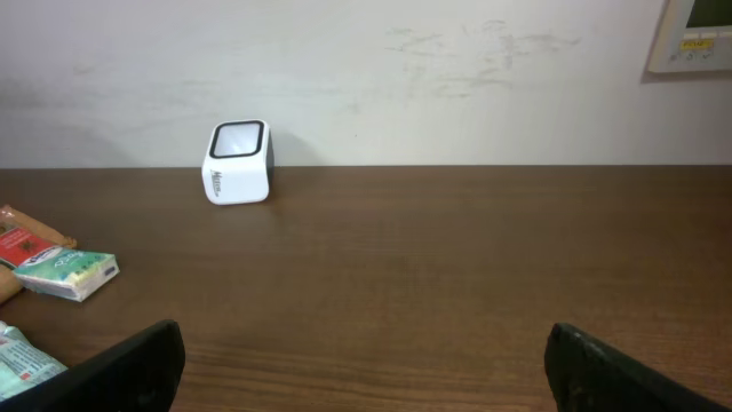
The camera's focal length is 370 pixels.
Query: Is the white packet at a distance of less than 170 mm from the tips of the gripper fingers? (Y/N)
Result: N.
